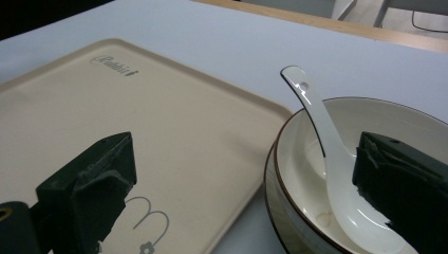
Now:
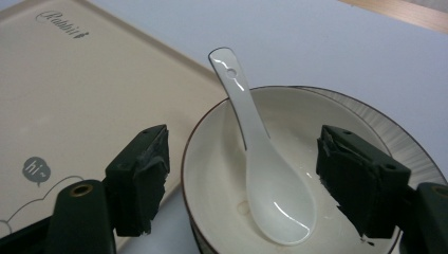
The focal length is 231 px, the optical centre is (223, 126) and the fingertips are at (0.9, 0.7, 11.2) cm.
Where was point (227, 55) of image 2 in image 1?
[297, 71]
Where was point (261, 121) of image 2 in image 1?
[335, 128]
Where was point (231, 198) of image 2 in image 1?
[308, 211]
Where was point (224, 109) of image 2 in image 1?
[299, 120]
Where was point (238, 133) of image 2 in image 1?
[308, 144]
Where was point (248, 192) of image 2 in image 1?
[331, 200]
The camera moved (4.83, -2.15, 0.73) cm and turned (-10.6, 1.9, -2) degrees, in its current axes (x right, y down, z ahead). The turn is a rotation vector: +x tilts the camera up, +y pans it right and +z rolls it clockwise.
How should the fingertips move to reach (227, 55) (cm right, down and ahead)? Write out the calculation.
Same point in image 1: (297, 71)
Lens distortion: small
Without the rotation = (297, 71) rotated by (10.6, -1.9, 2) degrees = (296, 27)
Disparity in x = 296 - 227 = 69 px
Pixels from centre = 296 - 223 = 73 px
Depth = (focal length · move right - pixels from centre · move ahead) / disparity = (231 · 4.83 - 73 · 0.73) / 69 = (1115.73 - 53.29) / 69 = 1062.44 / 69 = 15.4 cm
Right of the camera = (x - centre x) · depth / focal length = (227 - 223) · 15.4 / 231 = 0.3 cm
Down from the camera = (y - centre y) · depth / focal length = (55 - 126) · 15.4 / 231 = -4.7 cm
From the fingertips = (right, down, depth) - fingertips = (0.3, -4.7, 15.4) - (0.9, 0.7, 11.2) = (-0.6, -5.4, 4.2) cm
Between the fingers? no
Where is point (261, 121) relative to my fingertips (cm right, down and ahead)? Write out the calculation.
Same point in image 1: (335, 128)
Lens distortion: small
Without the rotation = (335, 128) rotated by (10.6, -1.9, 2) degrees = (328, 89)
Disparity in x = 328 - 261 = 67 px
Pixels from centre = 328 - 223 = 105 px
Depth = (focal length · move right - pixels from centre · move ahead) / disparity = (231 · 4.83 - 105 · 0.73) / 67 = (1115.73 - 76.65) / 67 = 1039.08 / 67 = 15.5 cm
Right of the camera = (x - centre x) · depth / focal length = (261 - 223) · 15.5 / 231 = 2.5 cm
Down from the camera = (y - centre y) · depth / focal length = (121 - 126) · 15.5 / 231 = -0.3 cm
From the fingertips = (right, down, depth) - fingertips = (2.5, -0.3, 15.5) - (0.9, 0.7, 11.2) = (1.6, -1.0, 4.3) cm
Between the fingers? no
